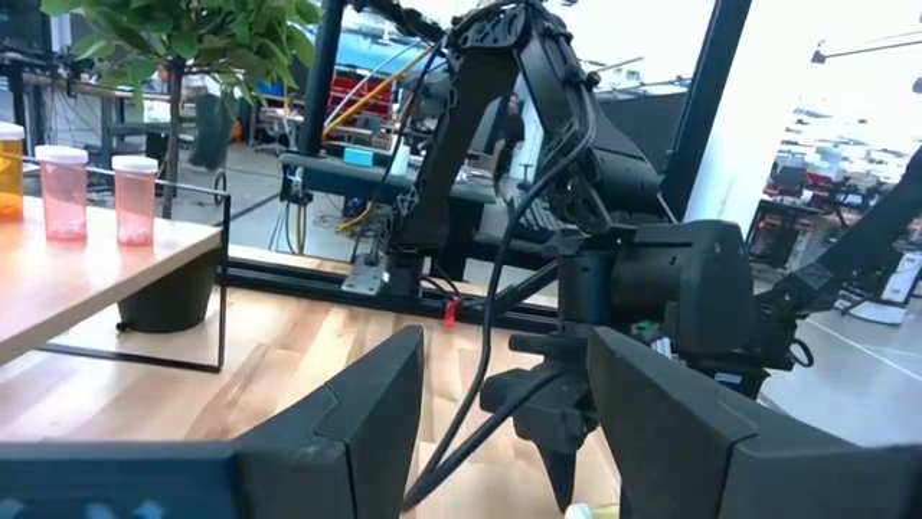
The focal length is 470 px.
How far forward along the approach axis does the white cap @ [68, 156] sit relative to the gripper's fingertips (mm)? roughly 224 mm
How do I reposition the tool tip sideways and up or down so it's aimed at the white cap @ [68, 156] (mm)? 282 mm to the left and 17 mm up
